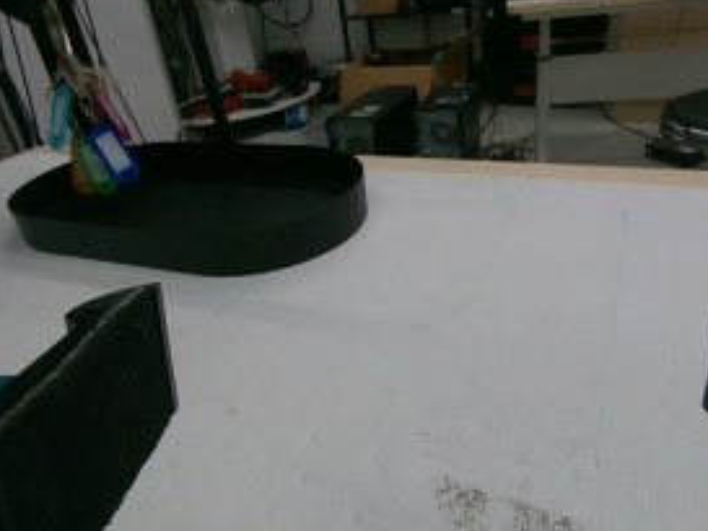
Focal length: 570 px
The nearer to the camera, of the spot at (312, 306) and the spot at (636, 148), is the spot at (312, 306).
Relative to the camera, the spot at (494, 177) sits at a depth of 43.5 centimeters.
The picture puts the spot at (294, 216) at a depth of 42.0 centimeters.
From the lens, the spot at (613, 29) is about 226.5 centimeters away.
